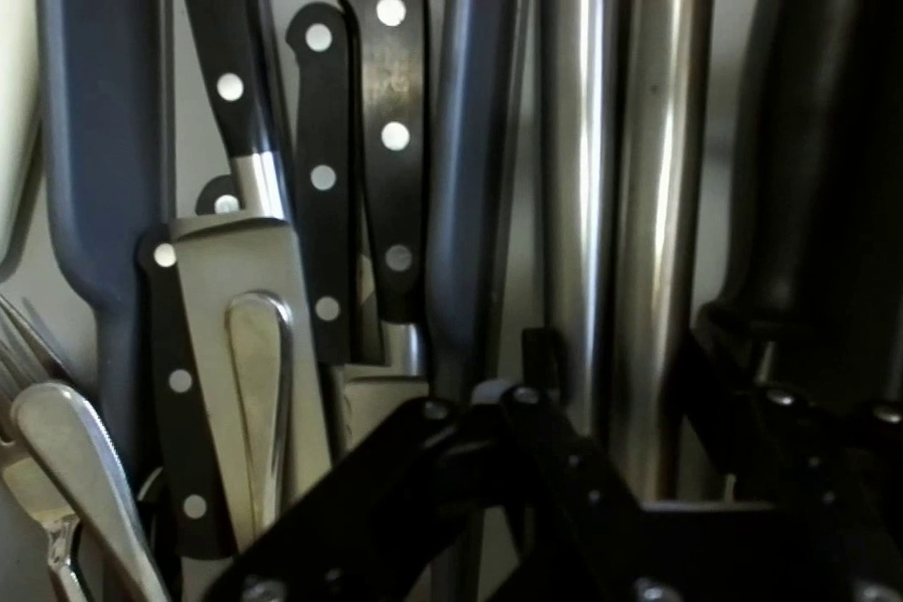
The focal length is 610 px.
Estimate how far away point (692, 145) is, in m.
0.143
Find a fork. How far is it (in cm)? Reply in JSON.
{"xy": [32, 419], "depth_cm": 19.2}
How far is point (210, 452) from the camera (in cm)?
18.7
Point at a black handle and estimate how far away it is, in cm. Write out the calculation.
Position in the image: (318, 36)
Opposite edges: (294, 185), (355, 182)
Size in the image = √((355 − 294)² + (185 − 182)²) = 61 px
Actual size ≈ 1.8 cm
Distance from the camera = focal length × actual size / size in the image = 610 × 1.8 / 61 = 18.0 cm
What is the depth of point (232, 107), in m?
0.168
